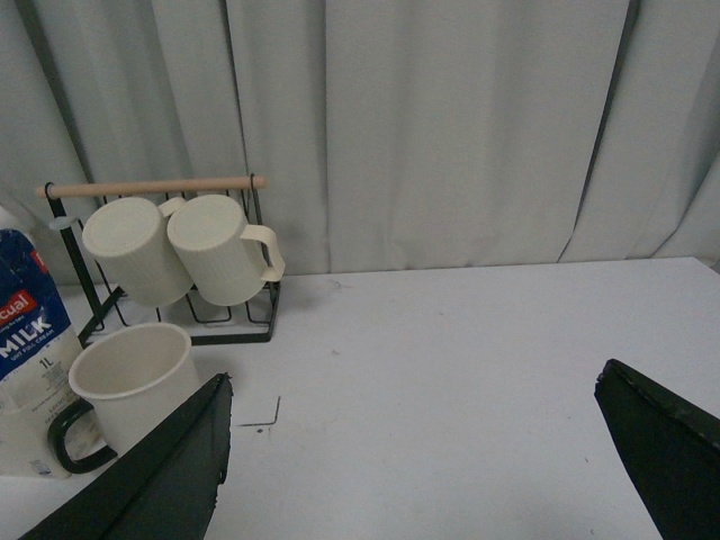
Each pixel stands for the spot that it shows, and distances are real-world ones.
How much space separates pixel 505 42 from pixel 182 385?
472mm

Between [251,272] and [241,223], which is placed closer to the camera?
[241,223]

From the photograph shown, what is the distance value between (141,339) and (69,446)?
102 millimetres

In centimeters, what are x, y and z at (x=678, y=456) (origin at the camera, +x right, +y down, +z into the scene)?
(5.5, 3.1, 7.7)

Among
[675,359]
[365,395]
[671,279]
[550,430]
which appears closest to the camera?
[550,430]

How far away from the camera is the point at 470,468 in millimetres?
377

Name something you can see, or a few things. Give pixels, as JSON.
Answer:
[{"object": "cup", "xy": [131, 388]}]

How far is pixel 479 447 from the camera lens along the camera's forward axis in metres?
0.396

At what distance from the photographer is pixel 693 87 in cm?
50.8

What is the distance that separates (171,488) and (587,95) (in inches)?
22.75

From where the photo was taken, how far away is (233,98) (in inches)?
19.23

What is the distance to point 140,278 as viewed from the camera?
44.8cm

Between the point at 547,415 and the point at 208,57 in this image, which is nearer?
the point at 547,415

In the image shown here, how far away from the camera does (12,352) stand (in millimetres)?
318

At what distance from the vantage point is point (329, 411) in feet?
1.428

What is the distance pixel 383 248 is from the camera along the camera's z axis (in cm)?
63.7

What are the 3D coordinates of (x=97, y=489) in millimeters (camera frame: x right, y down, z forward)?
(-39, 32, 66)

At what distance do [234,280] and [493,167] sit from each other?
343mm
